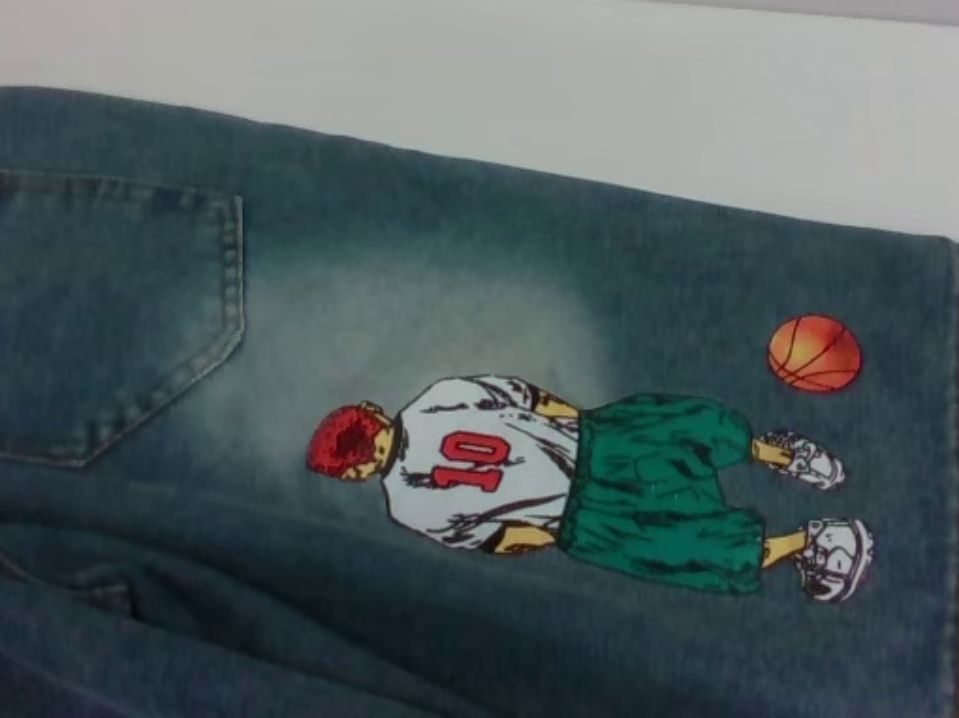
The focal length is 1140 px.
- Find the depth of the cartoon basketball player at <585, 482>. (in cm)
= 33.4
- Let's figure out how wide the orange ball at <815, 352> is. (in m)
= 0.027
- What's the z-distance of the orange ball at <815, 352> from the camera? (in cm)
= 34.9
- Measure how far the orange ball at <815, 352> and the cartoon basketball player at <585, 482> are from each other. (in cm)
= 8.2
